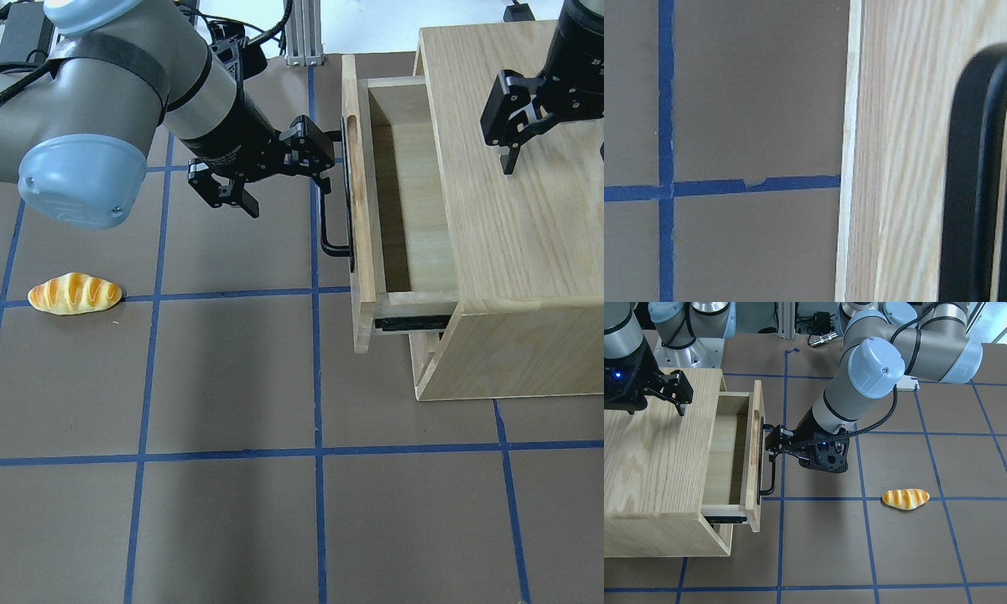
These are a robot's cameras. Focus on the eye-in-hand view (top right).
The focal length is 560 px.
Say how far point (874, 84) is from the handle @ (969, 263). (Unit: mm)
Answer: Around 246 mm.
Estimate, in the real 3D scene, the distance from point (640, 158) to point (724, 145). (Unit: mm)
Answer: Around 56 mm.
Compare the depth of point (1001, 70) and point (823, 165); which is closer to the camera?
Answer: Point (1001, 70).
The handle @ (969, 263) or point (874, 84), farther from camera?
Answer: Point (874, 84).
What's the camera's distance to point (640, 158)? (Unit: mm)
Answer: Around 343 mm.
